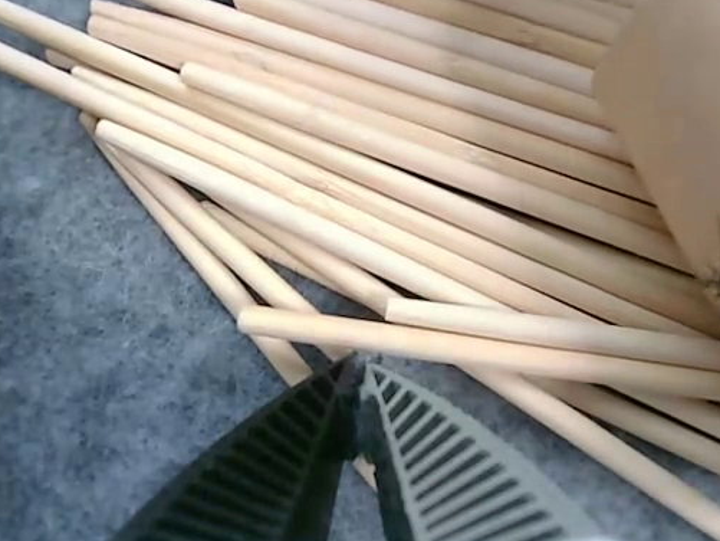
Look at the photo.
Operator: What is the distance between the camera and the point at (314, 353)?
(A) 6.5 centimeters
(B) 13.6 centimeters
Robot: (B) 13.6 centimeters
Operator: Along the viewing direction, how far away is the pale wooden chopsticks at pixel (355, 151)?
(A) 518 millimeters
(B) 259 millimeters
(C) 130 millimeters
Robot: (C) 130 millimeters
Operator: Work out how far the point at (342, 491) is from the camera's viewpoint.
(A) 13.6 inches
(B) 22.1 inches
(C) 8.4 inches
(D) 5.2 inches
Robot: (D) 5.2 inches
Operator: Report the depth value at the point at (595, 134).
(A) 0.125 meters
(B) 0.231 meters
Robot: (A) 0.125 meters
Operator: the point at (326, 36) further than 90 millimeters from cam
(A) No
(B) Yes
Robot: (B) Yes
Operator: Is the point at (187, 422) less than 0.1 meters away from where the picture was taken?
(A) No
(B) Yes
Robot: (A) No
